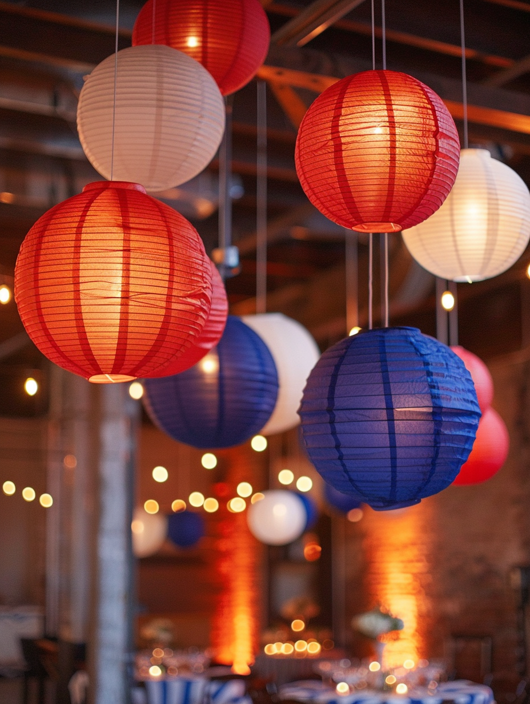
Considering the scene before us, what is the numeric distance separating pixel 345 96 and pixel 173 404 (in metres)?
1.36

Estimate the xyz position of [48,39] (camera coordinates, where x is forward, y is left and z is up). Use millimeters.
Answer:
(4879, 1086, 1568)

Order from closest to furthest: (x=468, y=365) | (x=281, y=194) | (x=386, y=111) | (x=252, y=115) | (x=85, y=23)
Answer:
(x=386, y=111) → (x=468, y=365) → (x=85, y=23) → (x=252, y=115) → (x=281, y=194)

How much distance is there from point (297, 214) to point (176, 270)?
5483mm

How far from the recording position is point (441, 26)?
15.8 feet

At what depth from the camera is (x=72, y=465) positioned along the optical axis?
8328 mm

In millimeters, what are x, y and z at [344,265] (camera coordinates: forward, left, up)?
(9445, -775, 842)

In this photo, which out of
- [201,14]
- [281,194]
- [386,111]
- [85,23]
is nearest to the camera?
[386,111]

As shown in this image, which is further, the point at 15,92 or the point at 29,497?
the point at 29,497

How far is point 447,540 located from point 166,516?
3.20 m

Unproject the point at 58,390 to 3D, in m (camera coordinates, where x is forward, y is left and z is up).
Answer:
(8.04, 1.71, -0.31)

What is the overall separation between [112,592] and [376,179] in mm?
4613

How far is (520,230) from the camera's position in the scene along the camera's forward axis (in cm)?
332

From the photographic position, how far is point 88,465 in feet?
22.2

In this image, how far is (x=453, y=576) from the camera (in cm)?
869

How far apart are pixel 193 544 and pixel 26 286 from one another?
27.7 feet

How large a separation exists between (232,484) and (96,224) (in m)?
10.5

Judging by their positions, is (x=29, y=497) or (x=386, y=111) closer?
(x=386, y=111)

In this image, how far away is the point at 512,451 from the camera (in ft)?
26.7

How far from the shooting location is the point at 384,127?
2523mm

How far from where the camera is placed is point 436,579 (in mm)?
8906

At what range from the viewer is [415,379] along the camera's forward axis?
2.56 m

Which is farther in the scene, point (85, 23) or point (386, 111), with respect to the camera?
point (85, 23)
